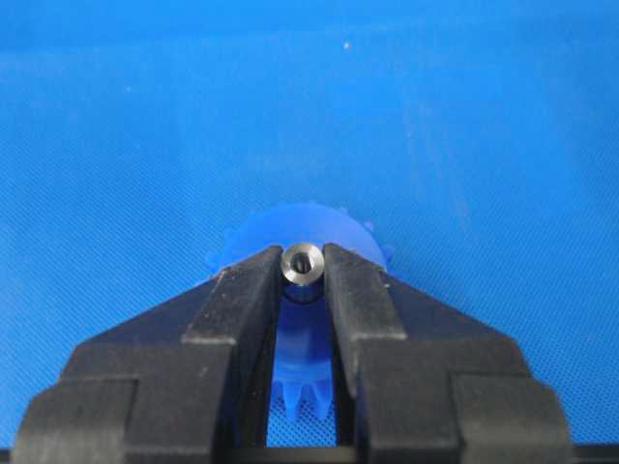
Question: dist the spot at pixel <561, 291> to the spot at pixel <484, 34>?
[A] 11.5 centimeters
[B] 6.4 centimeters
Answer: [A] 11.5 centimeters

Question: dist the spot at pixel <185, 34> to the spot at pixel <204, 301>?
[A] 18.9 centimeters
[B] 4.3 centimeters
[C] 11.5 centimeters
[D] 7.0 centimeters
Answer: [A] 18.9 centimeters

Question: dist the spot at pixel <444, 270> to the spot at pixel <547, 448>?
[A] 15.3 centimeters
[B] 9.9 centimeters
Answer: [A] 15.3 centimeters

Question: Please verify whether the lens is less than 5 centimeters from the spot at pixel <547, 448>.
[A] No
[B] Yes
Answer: [A] No

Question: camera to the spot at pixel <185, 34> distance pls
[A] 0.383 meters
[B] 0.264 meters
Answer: [B] 0.264 meters

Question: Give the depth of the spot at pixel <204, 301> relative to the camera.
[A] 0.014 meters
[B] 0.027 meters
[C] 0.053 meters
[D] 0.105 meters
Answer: [D] 0.105 meters

